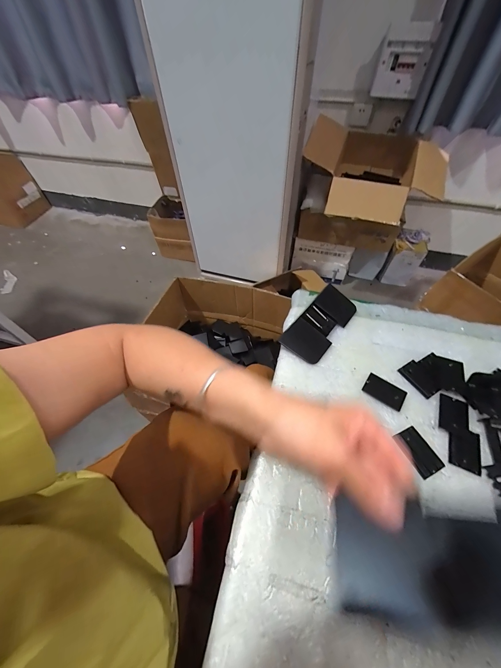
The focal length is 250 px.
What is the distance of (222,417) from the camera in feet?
0.760

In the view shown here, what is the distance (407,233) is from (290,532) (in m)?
1.704

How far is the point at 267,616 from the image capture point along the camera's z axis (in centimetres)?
24.4

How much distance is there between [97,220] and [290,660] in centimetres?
271.1

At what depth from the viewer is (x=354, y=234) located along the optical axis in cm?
132.3

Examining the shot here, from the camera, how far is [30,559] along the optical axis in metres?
0.153

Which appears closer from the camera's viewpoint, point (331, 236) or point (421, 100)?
point (421, 100)

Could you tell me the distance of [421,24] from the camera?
0.931 metres

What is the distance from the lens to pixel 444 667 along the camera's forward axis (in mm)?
225

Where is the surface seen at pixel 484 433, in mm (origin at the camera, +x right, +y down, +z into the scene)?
(310, 132, 335)

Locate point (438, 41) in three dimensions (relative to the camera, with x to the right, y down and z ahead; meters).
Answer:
(0.662, -1.029, 0.890)

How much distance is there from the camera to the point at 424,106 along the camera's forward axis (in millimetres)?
1024

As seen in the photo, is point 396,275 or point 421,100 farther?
point 396,275

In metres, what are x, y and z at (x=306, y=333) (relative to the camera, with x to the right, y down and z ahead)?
(0.094, 0.000, 0.427)

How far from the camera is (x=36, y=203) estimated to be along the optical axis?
2006 millimetres

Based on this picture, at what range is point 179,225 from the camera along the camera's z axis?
1.592 metres

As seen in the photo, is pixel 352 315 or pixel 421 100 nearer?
pixel 352 315

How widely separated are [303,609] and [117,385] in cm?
29.0

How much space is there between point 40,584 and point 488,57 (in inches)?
66.06

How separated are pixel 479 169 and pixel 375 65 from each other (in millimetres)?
689

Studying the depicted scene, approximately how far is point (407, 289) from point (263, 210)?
1.086 metres

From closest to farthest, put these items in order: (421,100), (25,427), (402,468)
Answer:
1. (25,427)
2. (402,468)
3. (421,100)

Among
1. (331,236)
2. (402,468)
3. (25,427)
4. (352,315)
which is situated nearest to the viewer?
(25,427)
